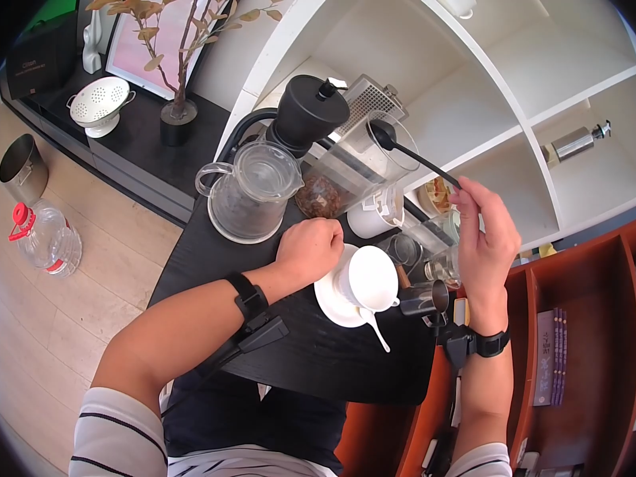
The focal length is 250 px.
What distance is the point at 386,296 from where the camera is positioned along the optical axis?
368 millimetres

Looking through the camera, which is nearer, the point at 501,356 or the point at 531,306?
the point at 501,356

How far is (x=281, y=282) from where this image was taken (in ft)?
0.974

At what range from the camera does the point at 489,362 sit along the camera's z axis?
236mm

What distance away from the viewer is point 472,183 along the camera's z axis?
20.8 cm

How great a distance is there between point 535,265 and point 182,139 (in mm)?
1159

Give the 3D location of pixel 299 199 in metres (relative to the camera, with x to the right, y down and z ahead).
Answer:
(-0.032, -0.068, 0.424)

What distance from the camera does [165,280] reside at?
0.278 metres

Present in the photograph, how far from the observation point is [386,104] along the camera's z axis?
0.415 metres

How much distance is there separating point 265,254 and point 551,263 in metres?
0.784

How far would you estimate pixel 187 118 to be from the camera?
2.000 feet

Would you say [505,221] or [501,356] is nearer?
[505,221]

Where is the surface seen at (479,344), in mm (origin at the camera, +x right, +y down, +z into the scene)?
(209, 136, 245)

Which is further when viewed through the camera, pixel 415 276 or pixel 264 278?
pixel 415 276

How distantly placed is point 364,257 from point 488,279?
0.184 meters

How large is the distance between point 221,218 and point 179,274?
0.316 ft

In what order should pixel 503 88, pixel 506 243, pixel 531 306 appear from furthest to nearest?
1. pixel 531 306
2. pixel 503 88
3. pixel 506 243

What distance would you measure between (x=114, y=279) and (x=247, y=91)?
34.87 inches

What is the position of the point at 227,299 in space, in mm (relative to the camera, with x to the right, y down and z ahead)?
(-102, 68, 256)

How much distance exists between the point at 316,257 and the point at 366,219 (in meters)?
0.196

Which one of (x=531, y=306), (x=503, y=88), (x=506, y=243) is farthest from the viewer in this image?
(x=531, y=306)

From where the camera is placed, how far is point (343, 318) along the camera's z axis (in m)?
0.383

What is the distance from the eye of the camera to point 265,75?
0.334 m
